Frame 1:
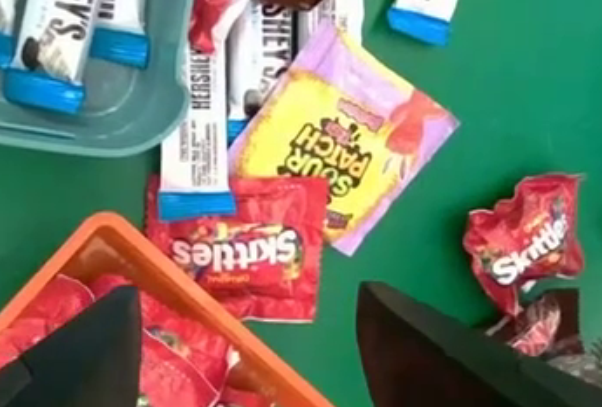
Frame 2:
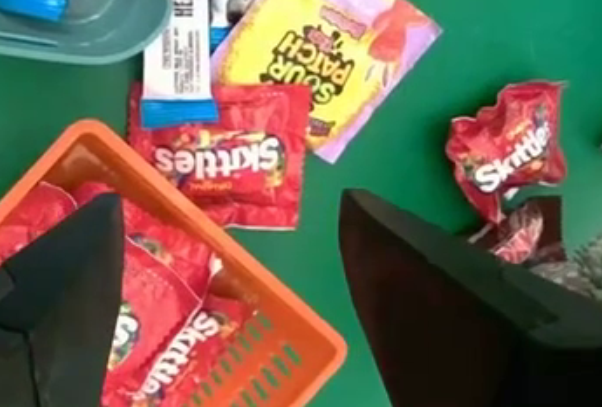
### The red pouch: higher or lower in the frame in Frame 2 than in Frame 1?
Higher

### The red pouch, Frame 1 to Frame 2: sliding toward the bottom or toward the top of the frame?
Toward the top

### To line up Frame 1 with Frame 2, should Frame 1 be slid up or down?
Up

